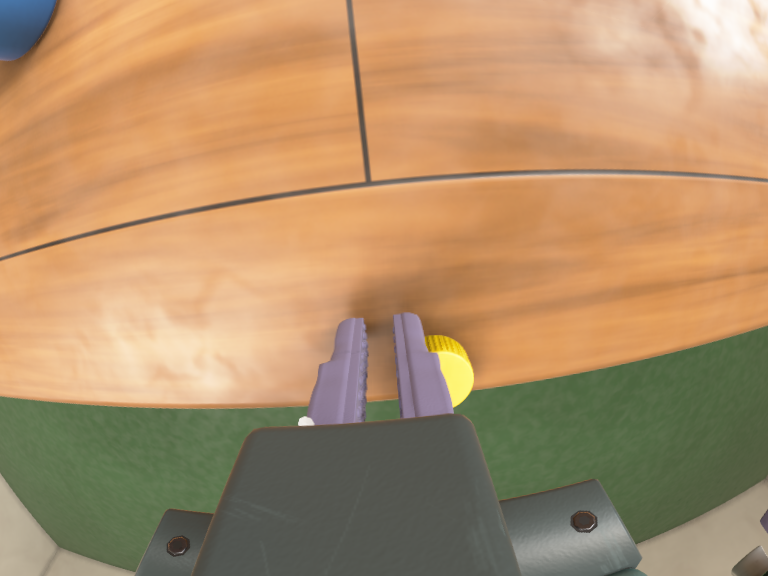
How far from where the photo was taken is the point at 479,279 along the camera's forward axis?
0.168 meters

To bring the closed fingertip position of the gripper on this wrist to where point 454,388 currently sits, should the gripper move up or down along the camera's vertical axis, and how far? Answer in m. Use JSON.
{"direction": "down", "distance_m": 0.026}

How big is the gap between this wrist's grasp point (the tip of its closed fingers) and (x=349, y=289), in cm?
2.3

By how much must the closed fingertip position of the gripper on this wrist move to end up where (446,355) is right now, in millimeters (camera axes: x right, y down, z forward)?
(29, 9, -5)

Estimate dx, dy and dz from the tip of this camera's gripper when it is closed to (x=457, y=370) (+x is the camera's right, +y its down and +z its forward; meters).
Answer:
(0.034, 0.017, -0.002)

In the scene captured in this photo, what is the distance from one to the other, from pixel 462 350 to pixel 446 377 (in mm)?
15

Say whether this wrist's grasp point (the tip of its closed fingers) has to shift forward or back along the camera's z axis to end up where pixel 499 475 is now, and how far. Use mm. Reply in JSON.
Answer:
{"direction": "forward", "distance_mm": 1057}

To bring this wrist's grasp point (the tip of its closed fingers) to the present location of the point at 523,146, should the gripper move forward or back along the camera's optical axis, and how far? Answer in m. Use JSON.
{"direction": "back", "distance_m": 0.020}

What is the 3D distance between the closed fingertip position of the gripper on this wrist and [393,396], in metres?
0.042

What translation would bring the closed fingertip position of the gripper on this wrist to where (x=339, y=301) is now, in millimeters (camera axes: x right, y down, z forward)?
(-18, -14, 3)

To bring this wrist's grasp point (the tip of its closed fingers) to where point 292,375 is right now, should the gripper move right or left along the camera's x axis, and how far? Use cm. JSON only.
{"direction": "left", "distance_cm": 4.3}

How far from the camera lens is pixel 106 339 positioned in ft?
0.578

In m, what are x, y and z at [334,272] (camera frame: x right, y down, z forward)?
(-0.021, -0.007, 0.166)

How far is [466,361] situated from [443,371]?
1.1 cm

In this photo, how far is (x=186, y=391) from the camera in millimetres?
187

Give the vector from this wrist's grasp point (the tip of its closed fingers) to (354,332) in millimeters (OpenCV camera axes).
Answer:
(-10, -2, -17)

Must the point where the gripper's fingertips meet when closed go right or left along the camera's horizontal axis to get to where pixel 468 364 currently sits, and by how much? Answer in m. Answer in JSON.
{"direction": "right", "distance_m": 0.039}

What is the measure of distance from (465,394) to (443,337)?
29 mm

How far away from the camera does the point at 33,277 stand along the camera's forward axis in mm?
162

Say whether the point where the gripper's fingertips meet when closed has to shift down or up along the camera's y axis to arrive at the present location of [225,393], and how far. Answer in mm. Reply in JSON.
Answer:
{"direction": "down", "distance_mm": 36}
